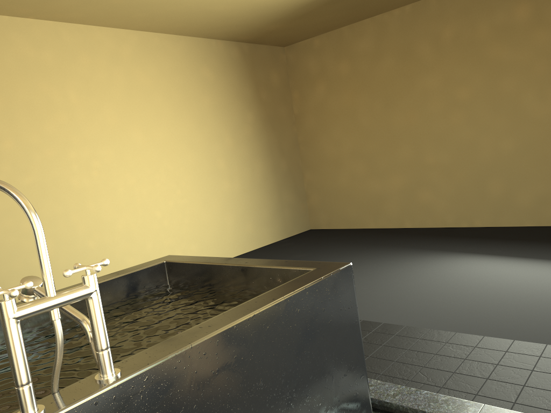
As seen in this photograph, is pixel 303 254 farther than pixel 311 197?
No

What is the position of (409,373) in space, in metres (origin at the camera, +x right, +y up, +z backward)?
(0.66, -0.86, -2.36)

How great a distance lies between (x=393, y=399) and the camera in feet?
6.55

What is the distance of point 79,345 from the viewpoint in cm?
160

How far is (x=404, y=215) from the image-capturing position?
605cm

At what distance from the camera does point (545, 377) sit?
2138mm

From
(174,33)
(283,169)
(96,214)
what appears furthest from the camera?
(283,169)

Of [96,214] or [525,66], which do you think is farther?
[525,66]

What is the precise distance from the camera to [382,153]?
6.10 metres

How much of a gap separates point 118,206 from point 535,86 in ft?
14.4

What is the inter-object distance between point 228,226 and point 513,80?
354cm

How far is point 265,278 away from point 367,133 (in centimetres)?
467

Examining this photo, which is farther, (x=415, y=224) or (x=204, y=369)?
(x=415, y=224)

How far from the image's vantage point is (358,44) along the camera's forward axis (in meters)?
6.07

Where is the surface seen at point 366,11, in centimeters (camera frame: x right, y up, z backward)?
(106, 220, -557)

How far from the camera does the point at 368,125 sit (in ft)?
20.2

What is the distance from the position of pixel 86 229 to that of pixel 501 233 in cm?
418

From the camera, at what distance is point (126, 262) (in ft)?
15.6

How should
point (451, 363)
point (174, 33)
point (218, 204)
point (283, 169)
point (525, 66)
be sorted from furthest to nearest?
point (283, 169) → point (218, 204) → point (174, 33) → point (525, 66) → point (451, 363)

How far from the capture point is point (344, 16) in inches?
224

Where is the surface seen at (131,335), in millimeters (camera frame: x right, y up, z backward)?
(-487, -461, -1610)

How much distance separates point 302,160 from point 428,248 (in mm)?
2620

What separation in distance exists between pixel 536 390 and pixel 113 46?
452 cm
